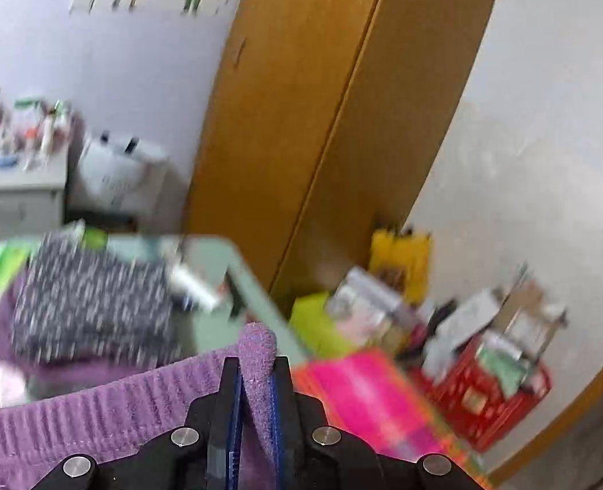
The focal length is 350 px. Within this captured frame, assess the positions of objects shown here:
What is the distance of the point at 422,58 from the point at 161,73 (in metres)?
1.012

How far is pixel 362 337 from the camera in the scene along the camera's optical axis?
1.118m

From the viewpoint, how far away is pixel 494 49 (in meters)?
1.004

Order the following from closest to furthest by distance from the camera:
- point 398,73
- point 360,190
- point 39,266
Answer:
1. point 39,266
2. point 398,73
3. point 360,190

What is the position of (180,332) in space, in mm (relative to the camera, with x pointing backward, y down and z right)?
(-554, 144, -200)

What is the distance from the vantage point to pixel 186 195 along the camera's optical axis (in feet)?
5.402

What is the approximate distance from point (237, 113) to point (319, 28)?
404 mm

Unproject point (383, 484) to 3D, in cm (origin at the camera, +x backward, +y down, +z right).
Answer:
(-5.5, 4.4, 1.7)

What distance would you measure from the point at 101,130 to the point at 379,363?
4.542ft

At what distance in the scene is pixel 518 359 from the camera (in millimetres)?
848

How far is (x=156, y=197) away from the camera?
1.343 meters

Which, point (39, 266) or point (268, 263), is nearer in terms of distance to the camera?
point (39, 266)

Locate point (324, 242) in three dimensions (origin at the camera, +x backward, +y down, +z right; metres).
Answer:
(-1.154, -0.010, 0.076)

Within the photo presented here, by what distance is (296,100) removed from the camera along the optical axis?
37.34 inches

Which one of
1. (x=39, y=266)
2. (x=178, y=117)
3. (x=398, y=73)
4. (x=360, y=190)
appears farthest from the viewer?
(x=178, y=117)

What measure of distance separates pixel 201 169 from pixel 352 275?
2.304 ft

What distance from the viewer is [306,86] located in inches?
36.17

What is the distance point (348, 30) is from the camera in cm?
80.0

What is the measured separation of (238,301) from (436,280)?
2.782 feet

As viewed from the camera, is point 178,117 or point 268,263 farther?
point 178,117

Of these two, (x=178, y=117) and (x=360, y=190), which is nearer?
(x=360, y=190)

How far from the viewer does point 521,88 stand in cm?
94.8

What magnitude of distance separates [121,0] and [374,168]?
1151mm
